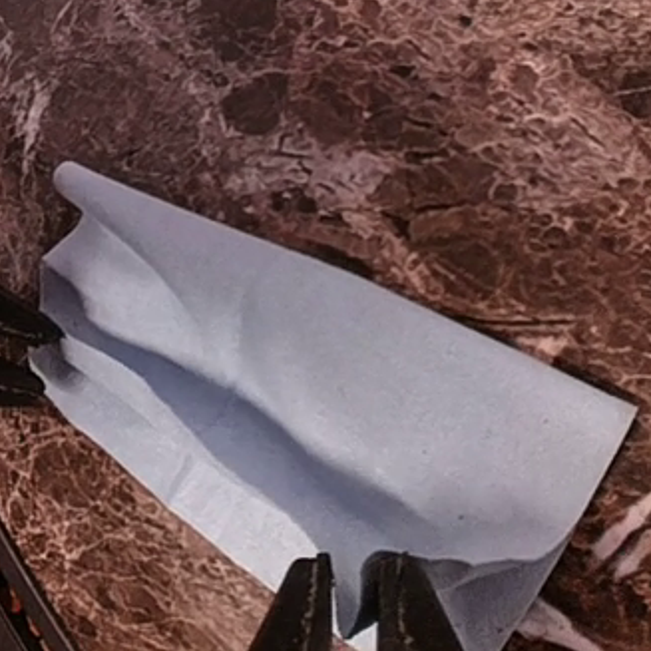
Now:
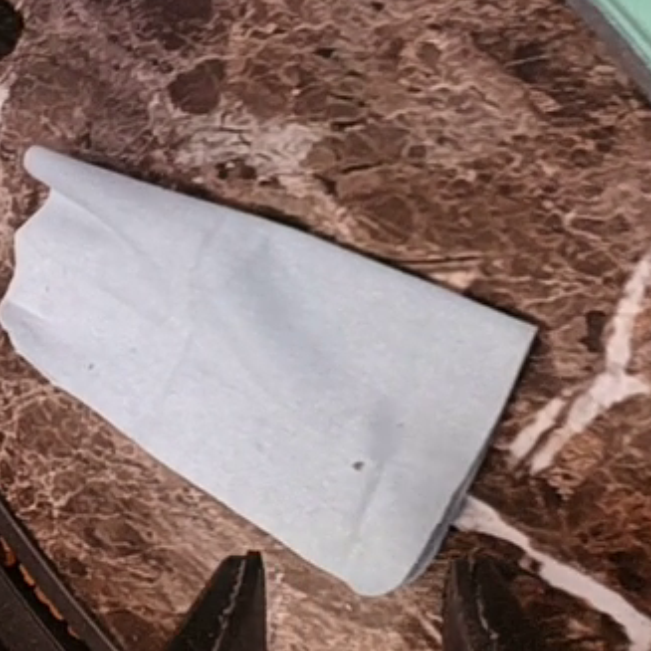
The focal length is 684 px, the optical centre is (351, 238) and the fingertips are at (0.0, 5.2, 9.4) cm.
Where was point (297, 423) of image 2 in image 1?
[342, 501]
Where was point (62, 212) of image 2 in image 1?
[92, 237]
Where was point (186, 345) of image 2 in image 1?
[222, 399]
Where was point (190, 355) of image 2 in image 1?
[226, 411]
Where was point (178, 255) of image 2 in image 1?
[219, 297]
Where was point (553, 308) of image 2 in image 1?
out of view
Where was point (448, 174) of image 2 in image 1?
[541, 220]
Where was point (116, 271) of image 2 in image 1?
[148, 309]
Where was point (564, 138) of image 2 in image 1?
out of view
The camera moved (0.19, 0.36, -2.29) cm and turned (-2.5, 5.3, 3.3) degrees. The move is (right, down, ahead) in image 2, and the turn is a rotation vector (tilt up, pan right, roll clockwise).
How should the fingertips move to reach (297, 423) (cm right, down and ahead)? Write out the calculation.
Match in image 1: (342, 501)
Lens distortion: too large to triangulate
Estimated depth ≈ 14.7 cm
Right of the camera = (x - centre x) × depth / focal length = (297 - 351) × 14.7 / 684 = -1.2 cm
Down from the camera = (y - centre y) × depth / focal length = (423 - 238) × 14.7 / 684 = 4.0 cm
From the fingertips = (right, down, depth) - fingertips = (-1.2, 4.0, 14.7) - (0.0, 5.2, 9.4) = (-1.2, -1.2, 5.3) cm
Between the fingers? no
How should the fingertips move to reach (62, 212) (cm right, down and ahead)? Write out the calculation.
Match in image 1: (92, 237)
Lens distortion: too large to triangulate
Estimated depth ≈ 17.0 cm
Right of the camera ≈ -7.6 cm
Down from the camera ≈ -0.7 cm
From the fingertips = (right, down, depth) - fingertips = (-7.6, -0.7, 17.0) - (0.0, 5.2, 9.4) = (-7.6, -5.9, 7.6) cm
Between the fingers? no
